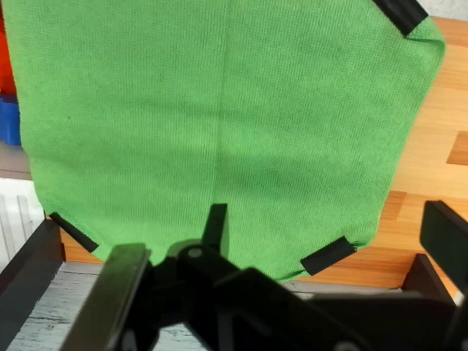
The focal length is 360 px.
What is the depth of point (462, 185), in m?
0.306
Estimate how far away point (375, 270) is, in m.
0.349
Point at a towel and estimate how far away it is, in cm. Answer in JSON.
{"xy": [198, 121], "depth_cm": 27.9}
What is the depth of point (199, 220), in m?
0.320
